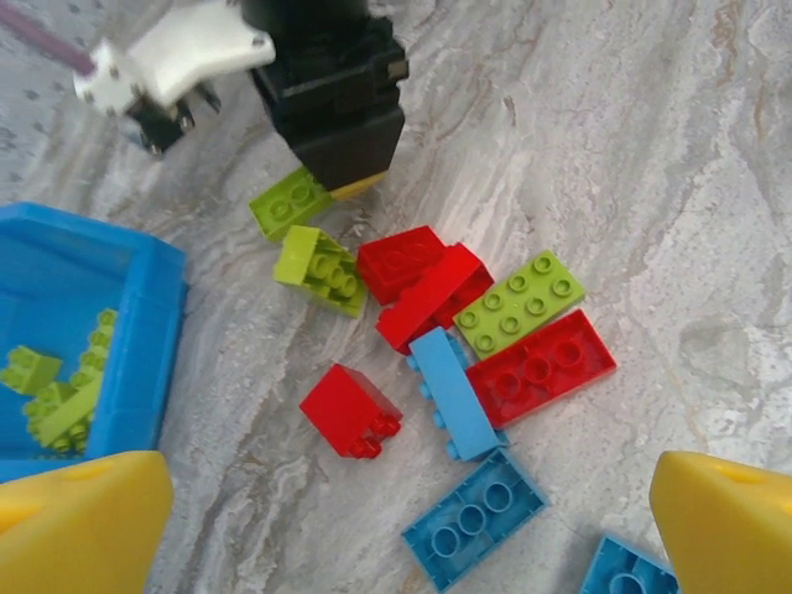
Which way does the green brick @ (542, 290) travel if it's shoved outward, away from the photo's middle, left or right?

right

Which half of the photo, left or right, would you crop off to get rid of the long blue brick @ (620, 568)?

right

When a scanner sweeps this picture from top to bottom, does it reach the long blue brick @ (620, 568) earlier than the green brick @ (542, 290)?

no

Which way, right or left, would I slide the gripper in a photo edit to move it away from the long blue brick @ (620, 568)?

left

